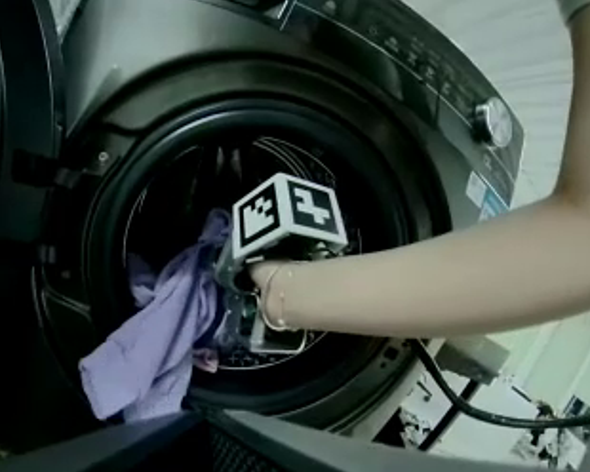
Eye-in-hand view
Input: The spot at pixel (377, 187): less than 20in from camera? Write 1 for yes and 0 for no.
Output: 1
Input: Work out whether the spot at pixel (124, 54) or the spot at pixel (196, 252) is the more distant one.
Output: The spot at pixel (196, 252).
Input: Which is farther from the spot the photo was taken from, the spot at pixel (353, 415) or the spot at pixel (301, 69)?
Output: The spot at pixel (353, 415) is further.
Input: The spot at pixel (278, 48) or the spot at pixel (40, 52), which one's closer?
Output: That would be the spot at pixel (40, 52).
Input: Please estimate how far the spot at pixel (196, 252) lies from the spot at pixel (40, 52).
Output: Approximately 9.7in.
